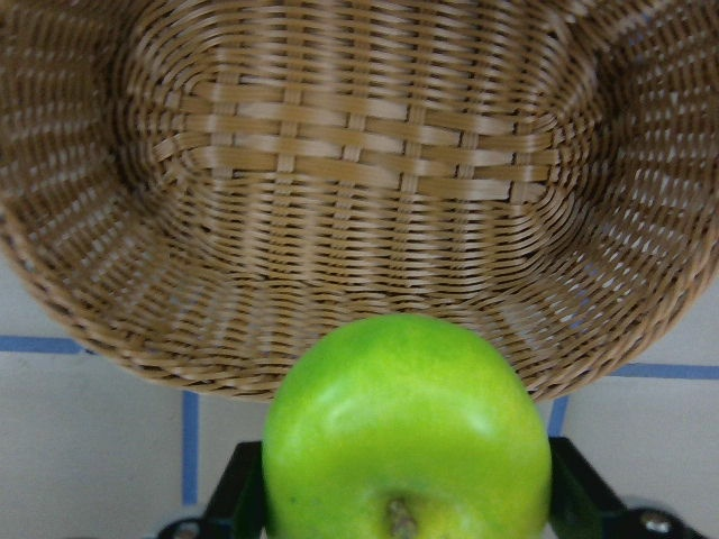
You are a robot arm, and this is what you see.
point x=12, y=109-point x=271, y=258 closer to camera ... Point x=12, y=109.
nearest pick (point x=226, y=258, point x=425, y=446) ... Point x=425, y=446.
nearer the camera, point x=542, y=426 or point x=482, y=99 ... Point x=542, y=426.
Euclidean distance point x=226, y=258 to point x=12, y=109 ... 11.7 centimeters.
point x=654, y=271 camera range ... 27.5 centimeters.
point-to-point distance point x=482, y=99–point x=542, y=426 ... 18.9 centimeters.
